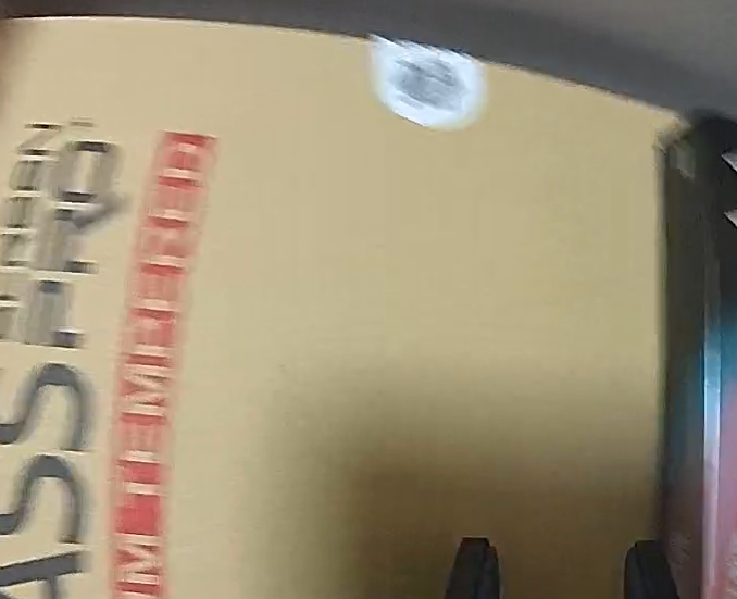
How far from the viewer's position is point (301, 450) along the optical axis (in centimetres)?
12.4

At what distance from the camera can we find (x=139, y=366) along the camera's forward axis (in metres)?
0.12

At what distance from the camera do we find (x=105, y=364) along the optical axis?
12.1cm

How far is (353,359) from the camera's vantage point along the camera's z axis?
5.00 inches

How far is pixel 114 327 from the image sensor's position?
0.400ft

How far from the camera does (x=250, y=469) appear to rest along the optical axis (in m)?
0.12

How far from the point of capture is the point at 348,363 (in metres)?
0.13

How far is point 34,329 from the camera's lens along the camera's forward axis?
0.12 metres

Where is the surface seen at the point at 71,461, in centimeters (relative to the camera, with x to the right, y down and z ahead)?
(-5.9, 2.8, 11.8)

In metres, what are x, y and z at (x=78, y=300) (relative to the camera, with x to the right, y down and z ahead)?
(-0.057, -0.001, 0.123)

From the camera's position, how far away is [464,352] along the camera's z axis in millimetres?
130
